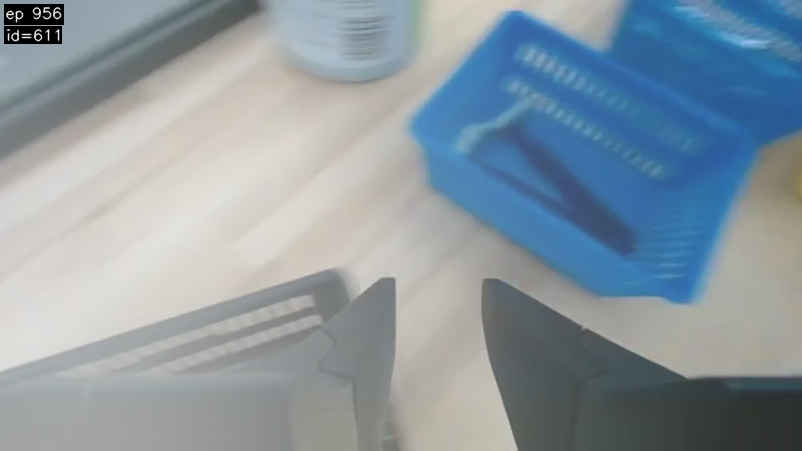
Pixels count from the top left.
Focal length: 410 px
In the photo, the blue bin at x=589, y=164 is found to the right of the gripper.
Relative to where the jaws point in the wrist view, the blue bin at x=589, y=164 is 0.005 m up.
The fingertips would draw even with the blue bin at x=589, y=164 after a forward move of 0.167 m.
